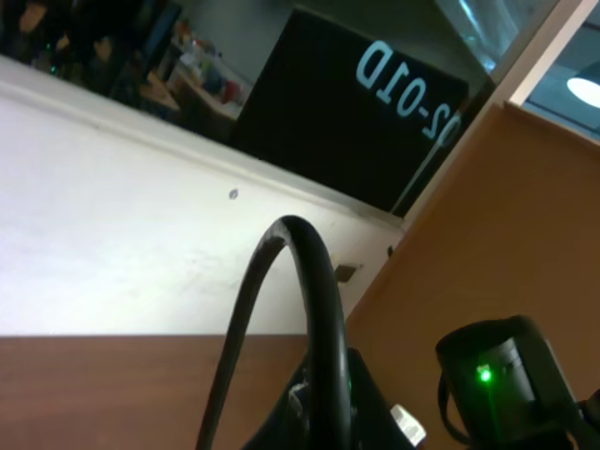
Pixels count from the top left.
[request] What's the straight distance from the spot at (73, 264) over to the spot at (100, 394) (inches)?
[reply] 8.0 inches
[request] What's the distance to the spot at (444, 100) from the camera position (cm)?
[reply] 94.0 centimeters
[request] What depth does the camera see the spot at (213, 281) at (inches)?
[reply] 32.2 inches
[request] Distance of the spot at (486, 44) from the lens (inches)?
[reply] 35.9 inches
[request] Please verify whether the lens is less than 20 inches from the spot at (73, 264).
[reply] no
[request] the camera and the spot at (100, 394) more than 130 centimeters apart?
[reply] no
